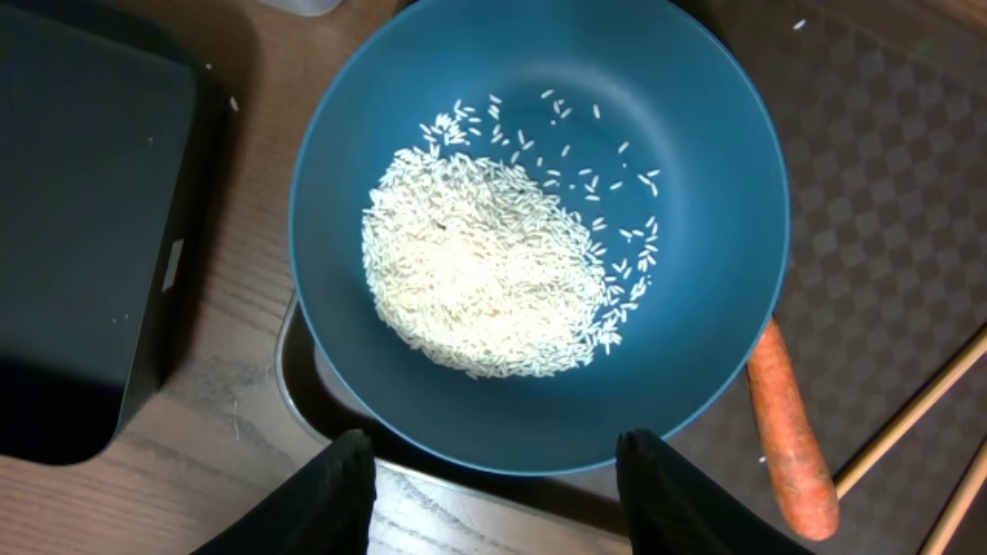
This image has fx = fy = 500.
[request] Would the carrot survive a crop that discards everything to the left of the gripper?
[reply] yes
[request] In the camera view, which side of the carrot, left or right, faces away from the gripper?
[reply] right
